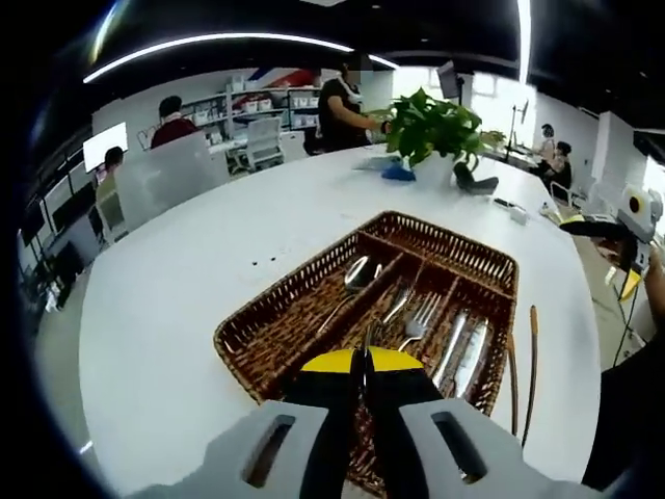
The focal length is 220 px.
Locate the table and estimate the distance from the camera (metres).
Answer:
[187,270], 0.332 metres

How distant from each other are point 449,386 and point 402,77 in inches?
219.76

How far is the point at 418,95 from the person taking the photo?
1.729 feet

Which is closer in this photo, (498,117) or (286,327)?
(286,327)

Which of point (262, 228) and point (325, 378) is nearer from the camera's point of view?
point (325, 378)

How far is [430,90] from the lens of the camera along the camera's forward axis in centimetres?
348.7

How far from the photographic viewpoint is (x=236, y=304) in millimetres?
277

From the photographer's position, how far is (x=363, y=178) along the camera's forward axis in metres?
0.711

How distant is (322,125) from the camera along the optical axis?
1.273m

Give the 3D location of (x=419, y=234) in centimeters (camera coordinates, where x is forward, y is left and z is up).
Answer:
(37.1, -11.8, 3.7)

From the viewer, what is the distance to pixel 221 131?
2974 mm

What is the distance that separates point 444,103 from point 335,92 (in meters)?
0.931

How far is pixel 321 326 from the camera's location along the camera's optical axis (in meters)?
0.236

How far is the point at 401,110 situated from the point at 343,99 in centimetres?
86.5

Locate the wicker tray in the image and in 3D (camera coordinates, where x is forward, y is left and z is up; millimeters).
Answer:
(260, 322), at (229, 105, -77)

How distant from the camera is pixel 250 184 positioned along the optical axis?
0.706 meters

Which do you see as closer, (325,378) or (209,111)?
(325,378)

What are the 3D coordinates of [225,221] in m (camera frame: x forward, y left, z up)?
(0.477, 0.312, 0.083)

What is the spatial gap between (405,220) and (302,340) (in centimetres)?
26.4
